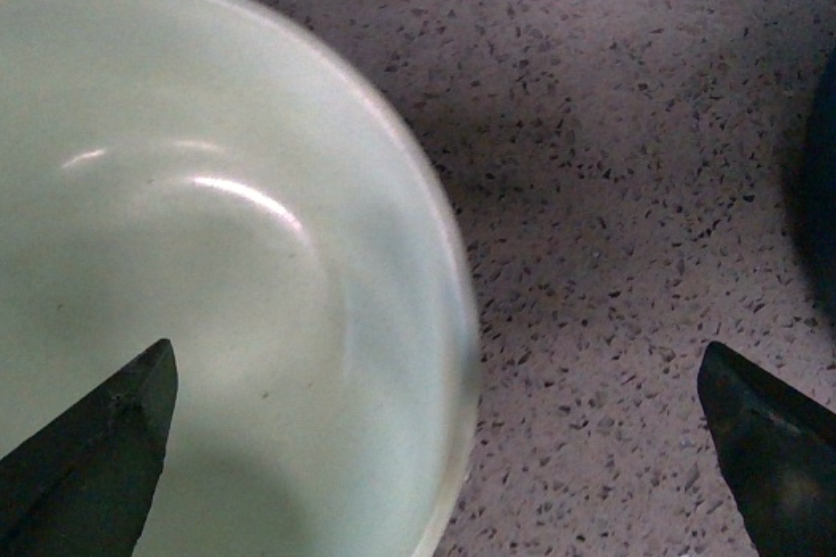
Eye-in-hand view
Q: Fingertips: closer than 2 inches to the green bowl at x=120, y=159? Return a boolean.
A: false
